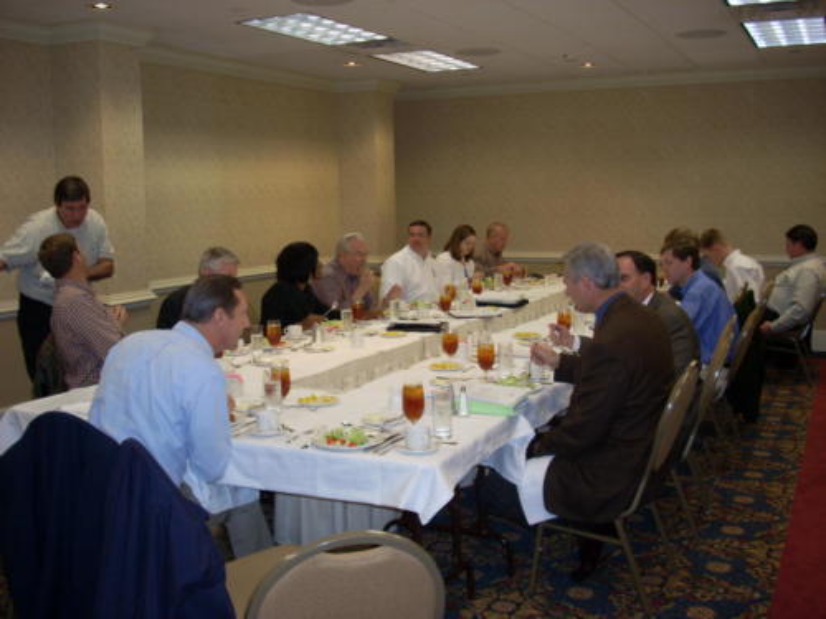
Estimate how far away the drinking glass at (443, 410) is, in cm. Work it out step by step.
Opposite edges: (441, 385), (441, 441)
Actual span ~ 19.7 cm
Apparent span = 441 - 385 = 56 px
Focal length ~ 880 px
Distance from the camera = focal length * actual span / apparent span = 880 * 19.7 / 56 = 309.6 cm
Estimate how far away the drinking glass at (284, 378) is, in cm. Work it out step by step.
Opposite edges: (282, 363), (285, 397)
Actual span ~ 13.7 cm
Apparent span = sqrt((285 - 282)**2 + (397 - 363)**2) = 34 px
Distance from the camera = focal length * actual span / apparent span = 880 * 13.7 / 34 = 354.6 cm
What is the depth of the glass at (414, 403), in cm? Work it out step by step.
Opposite edges: (413, 383), (413, 423)
Actual span ~ 14.3 cm
Apparent span = 423 - 383 = 40 px
Distance from the camera = focal length * actual span / apparent span = 880 * 14.3 / 40 = 314.6 cm
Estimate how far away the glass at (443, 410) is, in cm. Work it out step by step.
Opposite edges: (441, 385), (443, 441)
Actual span ~ 19.9 cm
Apparent span = sqrt((443 - 441)**2 + (441 - 385)**2) = 56 px
Distance from the camera = focal length * actual span / apparent span = 880 * 19.9 / 56 = 312.7 cm
